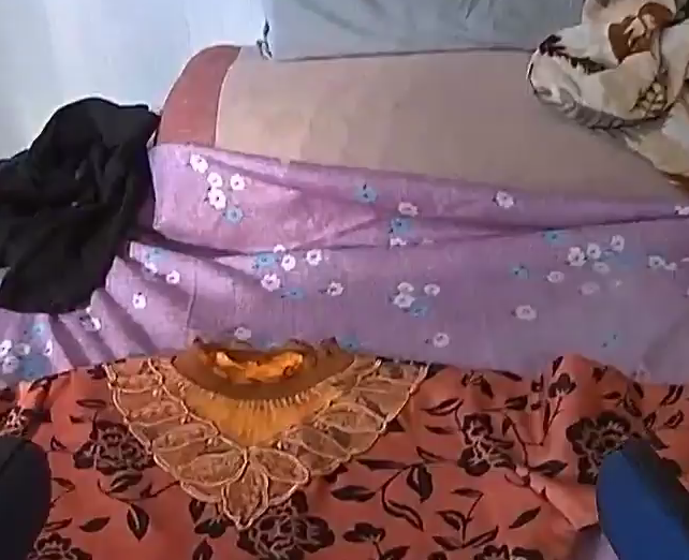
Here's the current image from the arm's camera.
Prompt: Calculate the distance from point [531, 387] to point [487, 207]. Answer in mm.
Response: 281

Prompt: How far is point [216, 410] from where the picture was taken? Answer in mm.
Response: 561

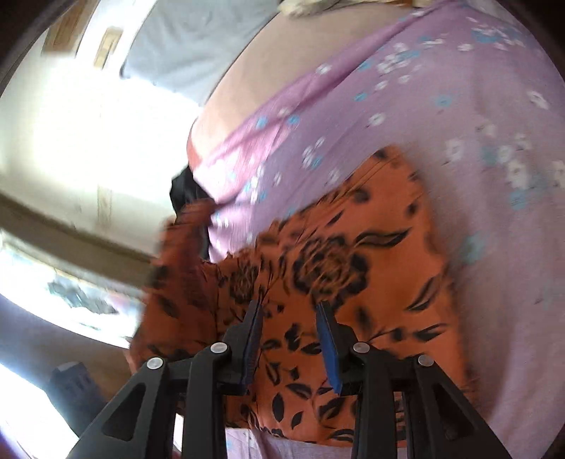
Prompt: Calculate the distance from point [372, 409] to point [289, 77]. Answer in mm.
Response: 475

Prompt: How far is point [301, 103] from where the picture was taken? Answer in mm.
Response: 355

